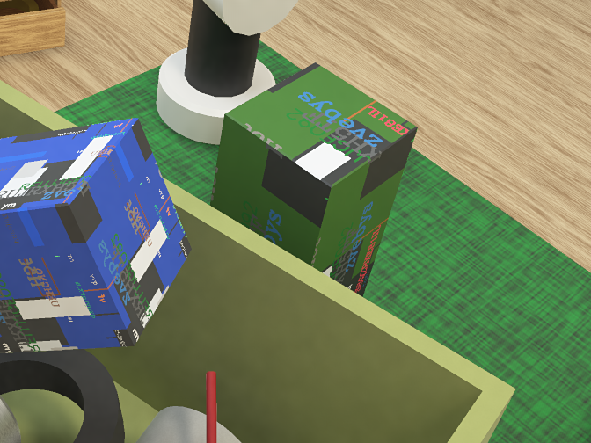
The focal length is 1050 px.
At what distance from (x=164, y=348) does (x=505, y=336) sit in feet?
0.84

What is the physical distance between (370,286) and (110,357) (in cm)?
20.0

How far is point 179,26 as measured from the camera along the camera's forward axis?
86.53 inches

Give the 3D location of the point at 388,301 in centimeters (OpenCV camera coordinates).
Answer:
(6.4, 5.6, 72.6)

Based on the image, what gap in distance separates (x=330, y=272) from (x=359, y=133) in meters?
0.08

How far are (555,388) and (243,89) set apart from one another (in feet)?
1.05

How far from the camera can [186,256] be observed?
0.46 meters

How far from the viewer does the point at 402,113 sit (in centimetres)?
211.2

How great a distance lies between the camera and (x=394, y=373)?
489 millimetres

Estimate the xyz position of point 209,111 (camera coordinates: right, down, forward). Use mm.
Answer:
(-65, -83, 790)

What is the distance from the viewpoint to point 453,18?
2405 mm

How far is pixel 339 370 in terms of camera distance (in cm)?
51.0

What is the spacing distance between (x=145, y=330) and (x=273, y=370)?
88 mm

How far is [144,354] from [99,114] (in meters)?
0.28

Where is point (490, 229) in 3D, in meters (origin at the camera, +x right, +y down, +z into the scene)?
(0.147, 0.006, 0.799)

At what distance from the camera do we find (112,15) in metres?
2.19

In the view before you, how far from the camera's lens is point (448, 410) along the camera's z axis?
0.48 metres

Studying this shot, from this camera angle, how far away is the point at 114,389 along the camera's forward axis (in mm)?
535
